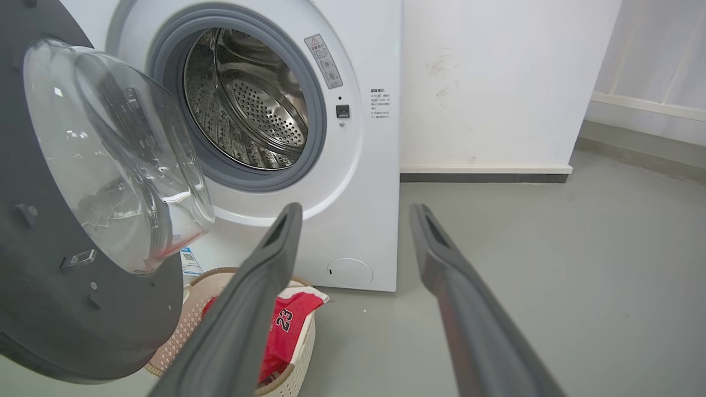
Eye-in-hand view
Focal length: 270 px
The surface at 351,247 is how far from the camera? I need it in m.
roughly 0.613 meters
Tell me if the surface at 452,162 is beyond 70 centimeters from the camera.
yes
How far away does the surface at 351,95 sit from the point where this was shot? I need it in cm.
roughly 44.4 centimeters
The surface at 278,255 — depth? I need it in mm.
roughly 88 millimeters
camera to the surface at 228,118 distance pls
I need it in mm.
roughly 867 millimeters
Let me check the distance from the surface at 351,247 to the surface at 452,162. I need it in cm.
roughly 67.7 centimeters
